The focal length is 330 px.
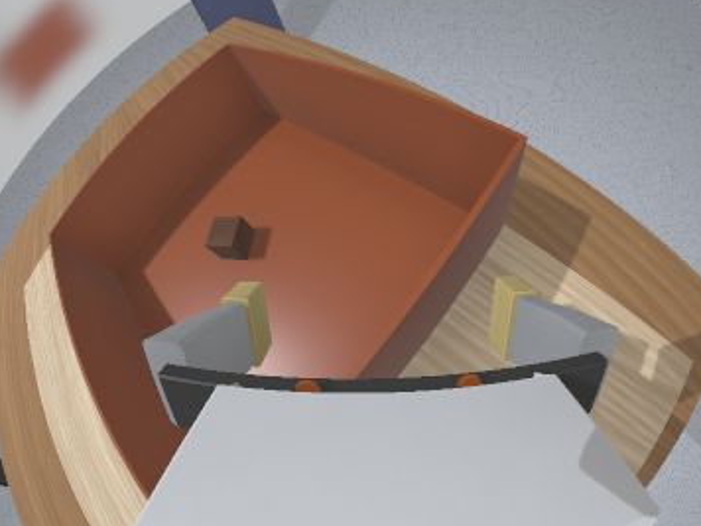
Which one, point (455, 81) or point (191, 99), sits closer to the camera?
point (191, 99)

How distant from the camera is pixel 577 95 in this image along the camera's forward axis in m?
0.962

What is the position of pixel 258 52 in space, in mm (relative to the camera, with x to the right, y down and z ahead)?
(-67, -144, 191)

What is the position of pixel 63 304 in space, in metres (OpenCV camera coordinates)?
(-0.172, 0.030, 0.146)

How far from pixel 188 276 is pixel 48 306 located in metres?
0.246

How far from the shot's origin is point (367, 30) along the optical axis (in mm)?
1434

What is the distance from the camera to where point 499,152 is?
12.8cm

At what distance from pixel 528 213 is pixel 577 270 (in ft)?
0.156

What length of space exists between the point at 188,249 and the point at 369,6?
6.661ft

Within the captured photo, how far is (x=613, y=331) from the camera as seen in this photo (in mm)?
65

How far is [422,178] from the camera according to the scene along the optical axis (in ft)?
0.638

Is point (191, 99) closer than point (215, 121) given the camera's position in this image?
Yes

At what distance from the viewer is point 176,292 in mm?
223

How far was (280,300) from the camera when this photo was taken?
19.9 cm

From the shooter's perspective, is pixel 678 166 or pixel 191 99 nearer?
pixel 191 99

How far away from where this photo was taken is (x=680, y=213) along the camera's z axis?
2.267ft

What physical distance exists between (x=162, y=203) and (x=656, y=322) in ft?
1.232

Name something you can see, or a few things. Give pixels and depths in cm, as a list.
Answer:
- bin [316,213]: 21.7 cm
- block [231,237]: 20.1 cm
